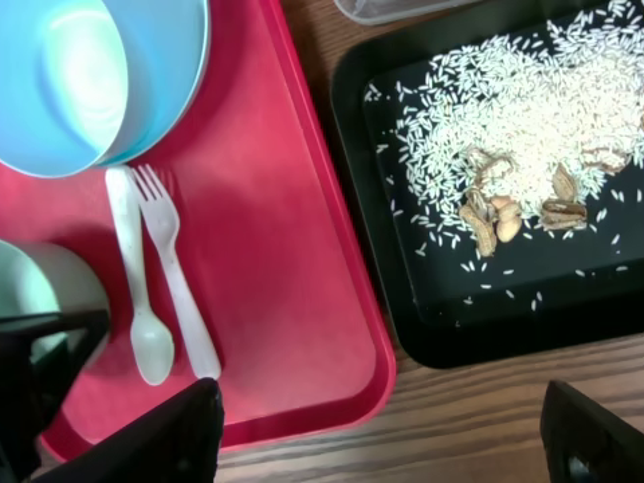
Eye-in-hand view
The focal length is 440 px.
Depth estimate for the white utensil at (153, 199), please. No need to be exact. Use a full sentence.
Answer: As far as I can tell, the white utensil at (153, 199) is 30 cm from the camera.
Depth estimate for the light blue bowl at (79, 69), please. No need to be exact. Use a full sentence.
Answer: As far as I can tell, the light blue bowl at (79, 69) is 29 cm from the camera.
Looking at the wrist camera feed, what's the up/down separation between the light blue bowl at (79, 69) and the gripper's pointing line? No need to be exact. Use a full sentence.
Answer: In the gripper frame, the light blue bowl at (79, 69)'s up/down displacement from the approach line is 6 cm up.
The light blue bowl at (79, 69), left of the hand or right of it? Use a full sentence.
Answer: To grasp the light blue bowl at (79, 69), the jaws have to slide left.
